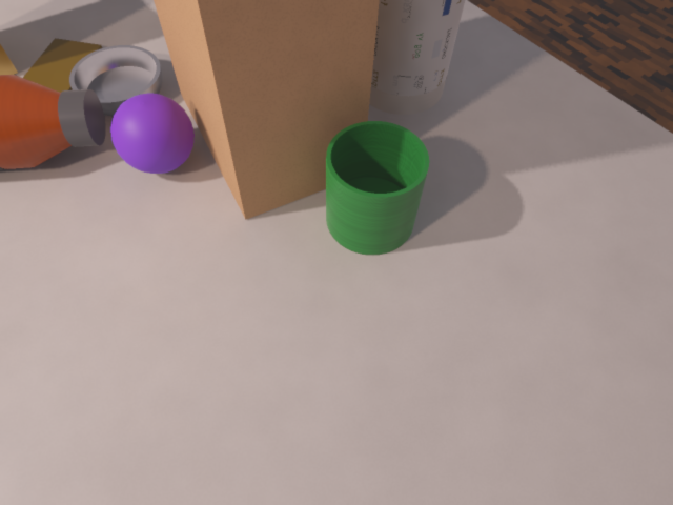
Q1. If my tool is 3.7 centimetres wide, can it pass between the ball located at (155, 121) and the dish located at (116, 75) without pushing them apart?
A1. No

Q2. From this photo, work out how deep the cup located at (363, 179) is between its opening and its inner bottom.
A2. 3.9 centimetres

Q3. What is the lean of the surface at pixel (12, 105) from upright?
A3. 54°

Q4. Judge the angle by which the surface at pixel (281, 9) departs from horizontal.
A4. 90°

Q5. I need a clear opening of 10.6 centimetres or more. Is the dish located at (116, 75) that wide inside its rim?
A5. No

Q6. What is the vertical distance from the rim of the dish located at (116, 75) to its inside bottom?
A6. 1.2 centimetres

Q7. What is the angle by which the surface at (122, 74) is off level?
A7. 0°

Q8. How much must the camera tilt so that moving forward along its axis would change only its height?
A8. 33°

